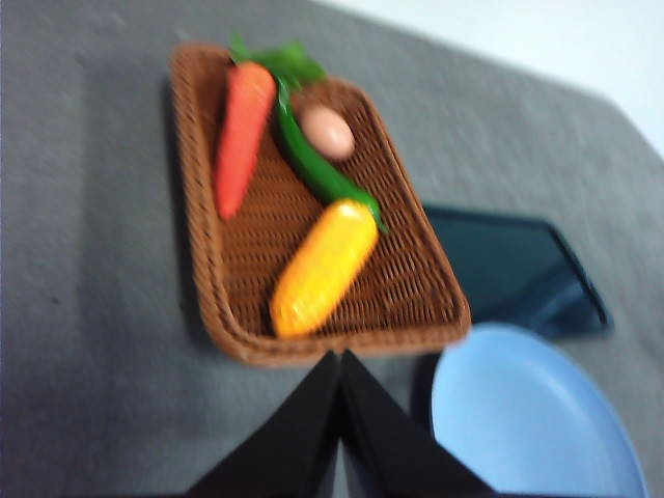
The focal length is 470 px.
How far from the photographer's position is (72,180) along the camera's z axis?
348 mm

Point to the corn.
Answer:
(324, 267)

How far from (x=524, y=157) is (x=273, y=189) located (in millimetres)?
454

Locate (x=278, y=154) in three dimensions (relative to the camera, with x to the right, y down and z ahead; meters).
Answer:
(-0.059, -0.091, 0.450)

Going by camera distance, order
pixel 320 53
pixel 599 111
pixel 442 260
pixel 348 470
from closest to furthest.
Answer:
pixel 348 470 < pixel 442 260 < pixel 320 53 < pixel 599 111

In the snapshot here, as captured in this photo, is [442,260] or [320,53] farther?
[320,53]

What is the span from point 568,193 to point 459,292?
1.421ft

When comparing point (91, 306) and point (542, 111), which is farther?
point (542, 111)

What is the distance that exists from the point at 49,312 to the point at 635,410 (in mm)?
522

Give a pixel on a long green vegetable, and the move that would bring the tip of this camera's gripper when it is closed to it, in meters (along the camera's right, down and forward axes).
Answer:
(311, 171), offset (-0.026, -0.100, 0.300)

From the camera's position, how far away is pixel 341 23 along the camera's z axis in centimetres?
71.2

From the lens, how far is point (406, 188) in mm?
418

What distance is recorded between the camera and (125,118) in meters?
0.41

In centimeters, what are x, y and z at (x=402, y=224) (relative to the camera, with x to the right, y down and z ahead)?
(5.4, -2.2, 40.7)

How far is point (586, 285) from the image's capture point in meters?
0.56

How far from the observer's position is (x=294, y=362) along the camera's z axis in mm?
270

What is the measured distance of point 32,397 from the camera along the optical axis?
0.844ft

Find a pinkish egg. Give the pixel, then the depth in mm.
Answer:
(328, 132), 447 mm

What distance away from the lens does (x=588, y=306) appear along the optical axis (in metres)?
0.54

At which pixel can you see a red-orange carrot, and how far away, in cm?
(241, 134), 38.3 cm

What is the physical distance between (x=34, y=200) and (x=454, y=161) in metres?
0.47

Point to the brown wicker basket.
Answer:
(407, 282)
